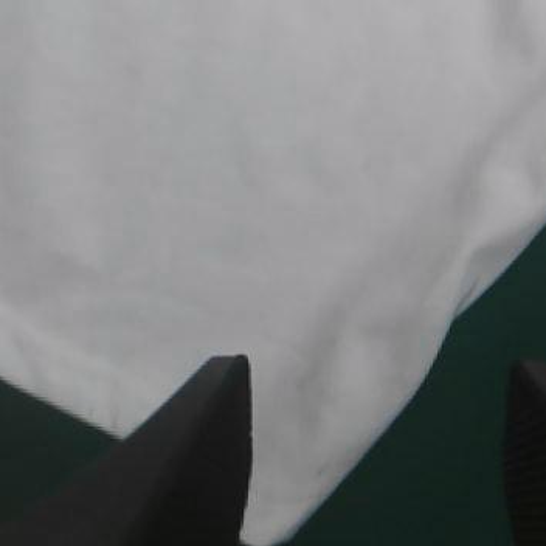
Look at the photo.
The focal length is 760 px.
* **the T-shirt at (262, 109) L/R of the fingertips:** Left.
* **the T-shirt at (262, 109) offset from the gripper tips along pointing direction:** 0.12 metres.
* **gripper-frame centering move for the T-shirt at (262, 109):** 0.03 metres to the left and 0.02 metres up.
